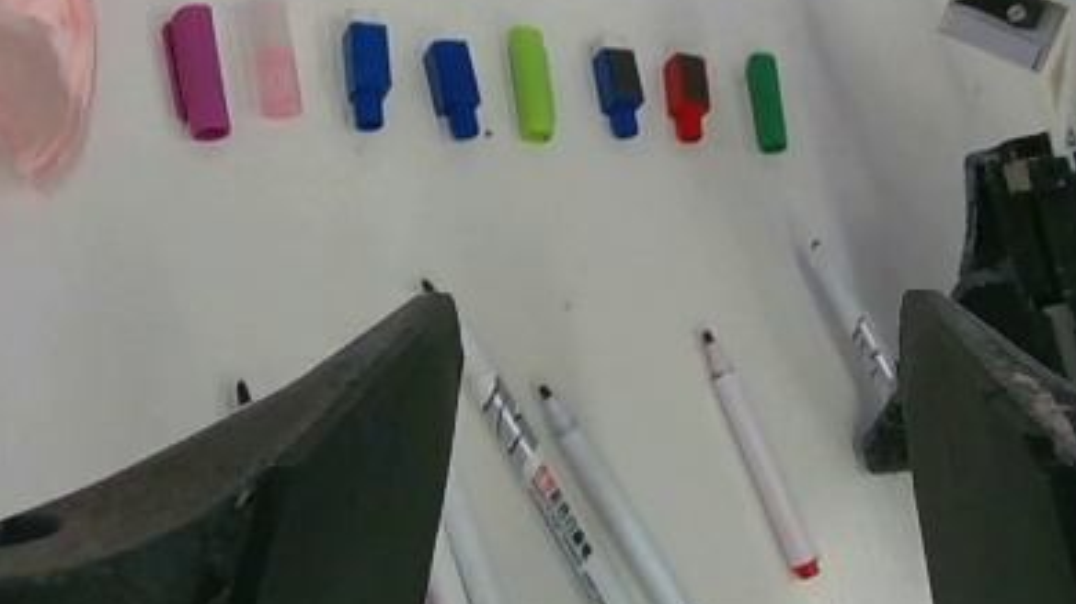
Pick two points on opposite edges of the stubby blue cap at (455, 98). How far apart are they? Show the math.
Actual size: about 3.5 cm
Endpoints: (444, 39), (464, 139)
Size in pixels = sqrt((464 - 444)^2 + (139 - 39)^2) = 102 px
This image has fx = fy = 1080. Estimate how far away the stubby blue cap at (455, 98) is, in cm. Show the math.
Depth = focal length * actual size / size in pixels = 1080 * 3.5 / 102 = 37.1 cm
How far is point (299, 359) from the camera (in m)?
0.302
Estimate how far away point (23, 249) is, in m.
0.278
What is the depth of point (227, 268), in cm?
30.3
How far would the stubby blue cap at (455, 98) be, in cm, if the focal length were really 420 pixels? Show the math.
Depth = focal length * actual size / size in pixels = 420 * 3.5 / 102 = 14.4 cm
